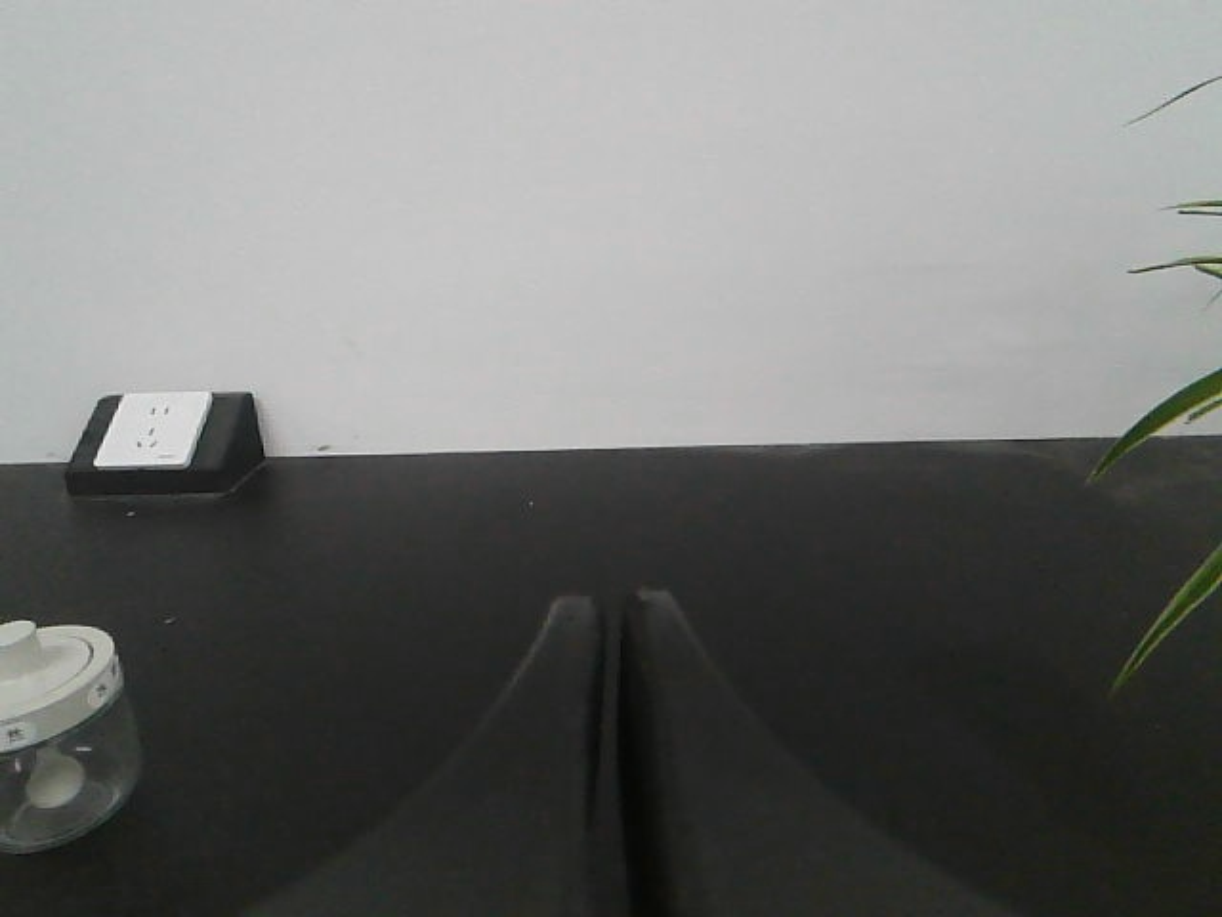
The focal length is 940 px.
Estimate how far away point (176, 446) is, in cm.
84.8
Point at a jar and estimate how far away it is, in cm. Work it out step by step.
Location: (58, 736)
Edge pixels: (71, 625), (71, 841)
Span in pixels = 841 - 625 = 216 px
Real span ≈ 9.9 cm
Distance = focal length × real span / span in pixels = 940 × 9.9 / 216 = 43.1 cm
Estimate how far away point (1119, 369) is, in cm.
88.2
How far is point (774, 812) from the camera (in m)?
0.07
